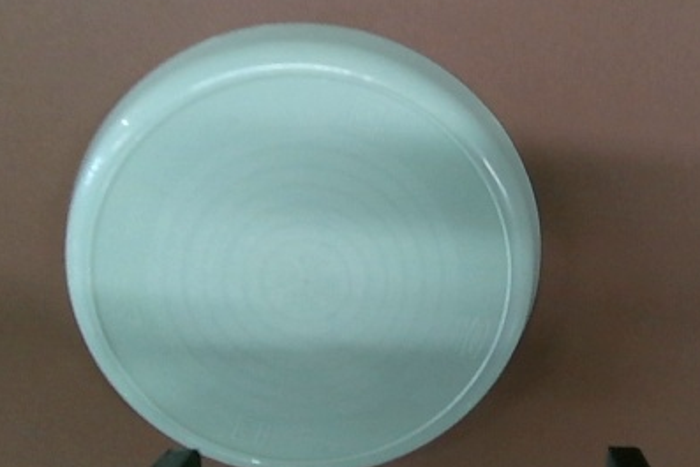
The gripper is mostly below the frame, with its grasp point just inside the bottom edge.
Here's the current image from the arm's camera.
Give me the side offset to the green plate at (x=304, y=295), measured from the fingertips. A rough figure will do. Reply in plain English. The lateral offset of the green plate from the gripper fingertips is 4 centimetres left.
Along the approach vector, what's the offset from the TCP to the green plate? A rough figure will do. Reply in plain English. Moving straight along its axis, the tool tip reaches the level of the green plate after 9 centimetres.
The green plate: does the gripper go up or down in its camera picture to point straight at it? Reply in plain English. In my own camera frame, to point at the green plate I have to go up.
